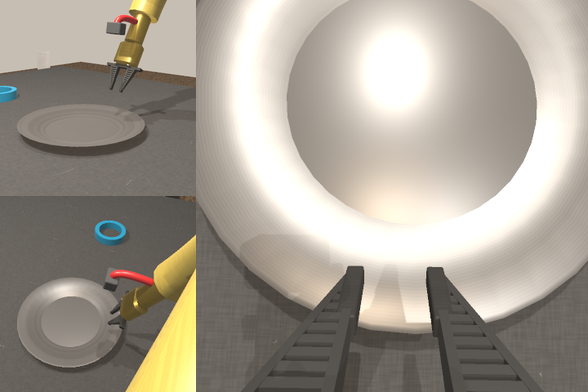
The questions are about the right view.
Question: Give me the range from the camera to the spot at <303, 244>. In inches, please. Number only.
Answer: 6.7

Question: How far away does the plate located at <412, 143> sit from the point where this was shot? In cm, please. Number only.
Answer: 19.0

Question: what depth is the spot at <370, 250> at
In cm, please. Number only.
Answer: 17.5

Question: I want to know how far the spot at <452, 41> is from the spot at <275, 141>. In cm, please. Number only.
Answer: 12.0

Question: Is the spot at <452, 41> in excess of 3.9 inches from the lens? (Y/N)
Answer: Y

